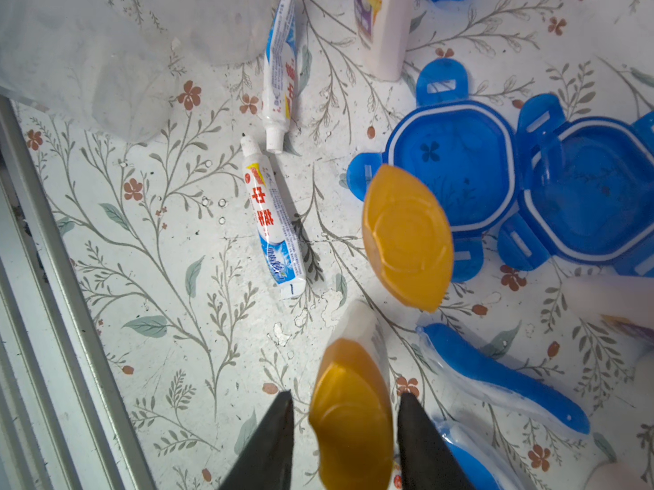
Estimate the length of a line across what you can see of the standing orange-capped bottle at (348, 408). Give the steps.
Real size ≈ 2.3 cm
Edges: (309, 412), (390, 404)
Size in the image = √((390 − 309)² + (412 − 404)²) = 81 px
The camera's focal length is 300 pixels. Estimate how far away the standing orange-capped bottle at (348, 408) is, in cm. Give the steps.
Depth = focal length × real size ÷ size in the image = 300 × 2.3 ÷ 81 = 8.5 cm
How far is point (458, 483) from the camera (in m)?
0.06
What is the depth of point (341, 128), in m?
0.21
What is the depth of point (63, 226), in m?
0.23
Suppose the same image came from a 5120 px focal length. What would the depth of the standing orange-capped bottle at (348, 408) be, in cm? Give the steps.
Depth = focal length × real size ÷ size in the image = 5120 × 2.3 ÷ 81 = 145.4 cm
